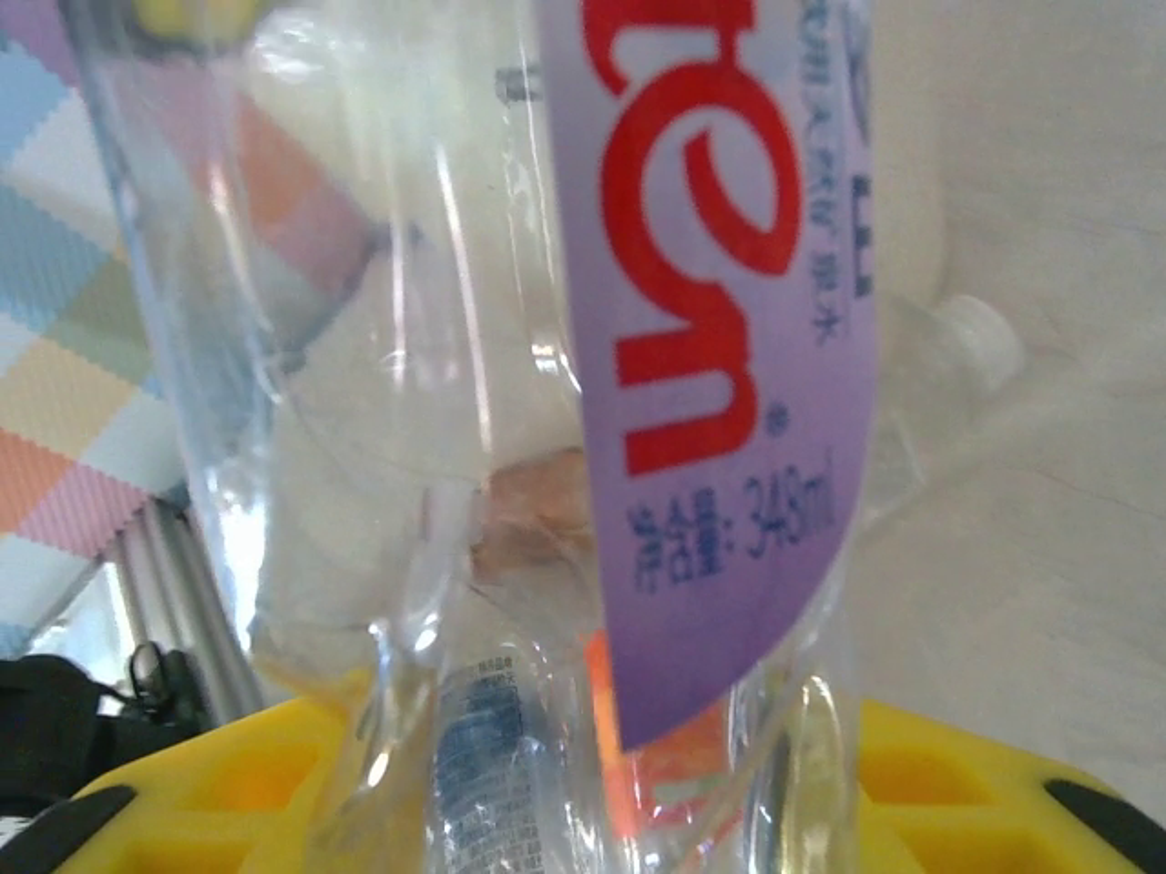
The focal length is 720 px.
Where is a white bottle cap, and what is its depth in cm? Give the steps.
Position in the image: (986, 335)
Endpoints: (958, 295), (1010, 380)
Apparent size = √((1010 − 958)² + (380 − 295)²) = 100 px
True size ≈ 4.0 cm
Depth = focal length × true size ÷ apparent size = 720 × 4.0 ÷ 100 = 28.8 cm
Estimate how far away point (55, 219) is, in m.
0.557
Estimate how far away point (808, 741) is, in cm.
7.0
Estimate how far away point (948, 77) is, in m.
0.423
